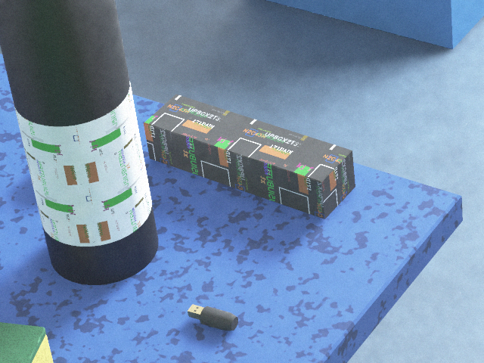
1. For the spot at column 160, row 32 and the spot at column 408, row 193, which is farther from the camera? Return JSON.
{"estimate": "spot at column 160, row 32"}
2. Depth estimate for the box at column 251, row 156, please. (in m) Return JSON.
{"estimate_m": 1.40}
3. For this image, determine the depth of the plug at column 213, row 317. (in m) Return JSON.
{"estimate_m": 1.29}
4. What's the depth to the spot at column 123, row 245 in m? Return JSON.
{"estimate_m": 1.34}
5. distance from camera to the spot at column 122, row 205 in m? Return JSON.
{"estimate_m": 1.32}
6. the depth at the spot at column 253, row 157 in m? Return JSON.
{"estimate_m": 1.40}
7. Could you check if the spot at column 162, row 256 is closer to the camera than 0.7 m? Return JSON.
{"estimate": false}
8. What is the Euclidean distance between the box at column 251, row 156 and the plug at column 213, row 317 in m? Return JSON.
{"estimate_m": 0.16}
